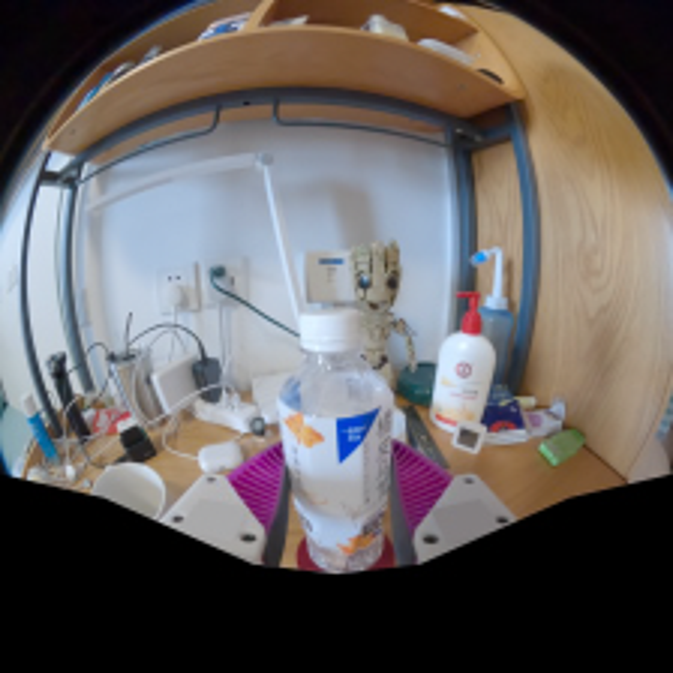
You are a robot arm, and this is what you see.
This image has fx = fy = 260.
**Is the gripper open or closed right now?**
Partly open, around the bottle

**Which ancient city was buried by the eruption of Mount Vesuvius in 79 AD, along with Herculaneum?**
Pompeii

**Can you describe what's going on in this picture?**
A gripper with purple ridged fingers is at a clear drink bottle with a white cap on a cluttered wooden desk. Around it are a white cup, tangled cables and chargers, a white pump bottle with a red top, and a figure with big dark eyes. A wooden shelf on a grey metal frame runs above the desk, in front of a pale wall.

**Can you see whether the point at pixel [461, 383] or the wall socket at pixel [181, 289] is farther from the camera?**
The wall socket.

**Could you estimate how far pixel [518, 356] is from the camera?**
0.388m.

**Of pixel [193, 325] and pixel [452, 295], which sits deeper in the scene?**
Pixel [452, 295].

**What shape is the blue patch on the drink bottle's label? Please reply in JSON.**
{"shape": "triangle"}

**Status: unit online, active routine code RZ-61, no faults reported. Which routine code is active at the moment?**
The active routine code is RZ-61.

